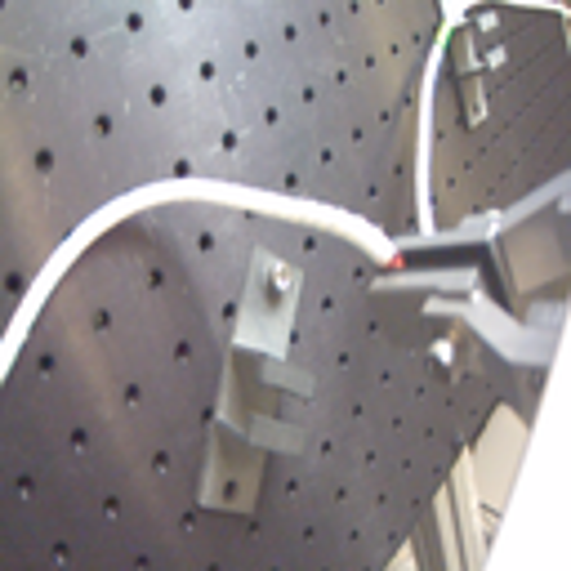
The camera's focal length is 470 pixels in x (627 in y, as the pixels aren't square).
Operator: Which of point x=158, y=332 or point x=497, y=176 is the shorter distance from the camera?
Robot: Point x=158, y=332
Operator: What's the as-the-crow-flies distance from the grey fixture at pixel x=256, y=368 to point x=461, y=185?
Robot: About 19.8 cm
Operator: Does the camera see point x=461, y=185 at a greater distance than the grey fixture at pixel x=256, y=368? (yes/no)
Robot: Yes
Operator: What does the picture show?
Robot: A dark panel full of small holes has grey brackets fixed to it, with white cables running across and a dark grey device at the right.
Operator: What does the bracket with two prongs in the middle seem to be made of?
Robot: Grey metal
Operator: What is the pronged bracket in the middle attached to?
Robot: The dark panel with holes
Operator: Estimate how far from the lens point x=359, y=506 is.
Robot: About 25.2 cm
